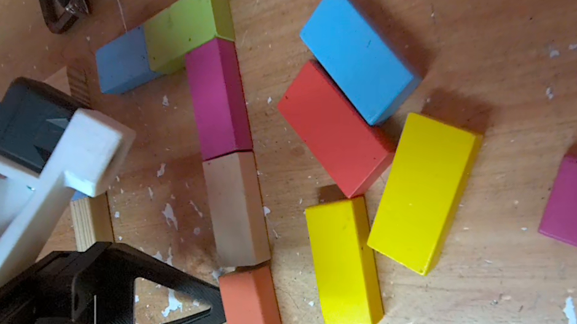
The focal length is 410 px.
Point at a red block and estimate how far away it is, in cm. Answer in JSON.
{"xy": [350, 145], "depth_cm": 19.4}
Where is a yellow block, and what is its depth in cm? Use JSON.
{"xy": [436, 147], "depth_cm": 17.2}
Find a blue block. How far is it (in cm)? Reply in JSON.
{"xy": [375, 78], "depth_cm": 18.6}
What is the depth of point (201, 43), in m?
0.24
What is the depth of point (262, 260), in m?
0.24
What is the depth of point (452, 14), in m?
0.18
